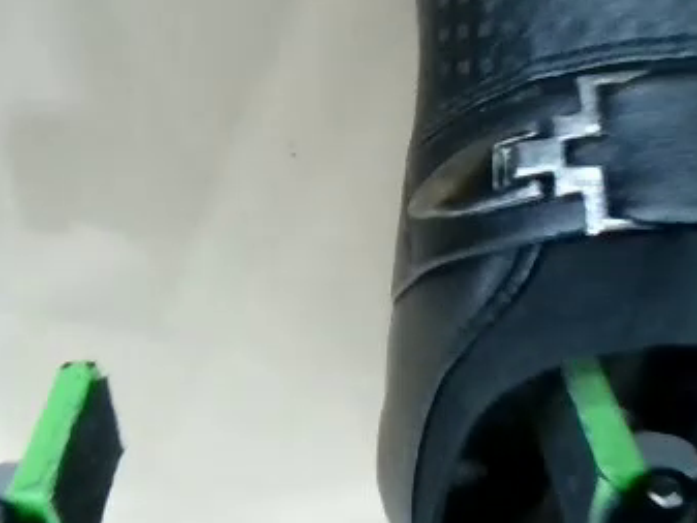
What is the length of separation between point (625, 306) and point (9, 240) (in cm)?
16.5

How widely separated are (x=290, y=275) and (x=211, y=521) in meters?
0.117

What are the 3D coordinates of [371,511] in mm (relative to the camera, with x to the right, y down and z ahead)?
(9, 90, 260)

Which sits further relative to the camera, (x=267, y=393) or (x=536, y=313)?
(x=267, y=393)

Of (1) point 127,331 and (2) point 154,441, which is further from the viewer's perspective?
(2) point 154,441

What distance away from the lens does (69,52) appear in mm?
166

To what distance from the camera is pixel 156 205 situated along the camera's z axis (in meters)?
0.190

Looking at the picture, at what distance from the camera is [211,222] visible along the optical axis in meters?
0.193

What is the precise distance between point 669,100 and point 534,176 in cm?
2.2

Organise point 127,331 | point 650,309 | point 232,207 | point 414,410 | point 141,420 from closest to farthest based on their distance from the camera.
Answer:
point 650,309 < point 414,410 < point 232,207 < point 127,331 < point 141,420

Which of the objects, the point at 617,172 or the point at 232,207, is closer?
the point at 617,172

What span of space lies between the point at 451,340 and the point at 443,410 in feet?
0.040

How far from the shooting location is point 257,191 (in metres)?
0.188

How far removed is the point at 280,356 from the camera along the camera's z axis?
0.716 ft

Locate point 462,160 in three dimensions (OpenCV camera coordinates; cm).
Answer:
(1.8, -1.6, 11.8)

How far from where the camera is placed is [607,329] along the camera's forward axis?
9.9 centimetres

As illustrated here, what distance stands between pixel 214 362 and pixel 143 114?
0.080m

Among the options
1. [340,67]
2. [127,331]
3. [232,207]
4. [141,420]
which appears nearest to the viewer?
[340,67]

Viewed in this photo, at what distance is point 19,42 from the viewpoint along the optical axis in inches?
6.45

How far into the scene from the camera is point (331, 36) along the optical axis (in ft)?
0.542

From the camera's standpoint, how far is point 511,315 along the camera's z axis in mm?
109

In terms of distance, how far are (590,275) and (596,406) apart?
23 mm

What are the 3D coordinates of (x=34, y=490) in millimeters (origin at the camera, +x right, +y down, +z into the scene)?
(-44, 34, 98)
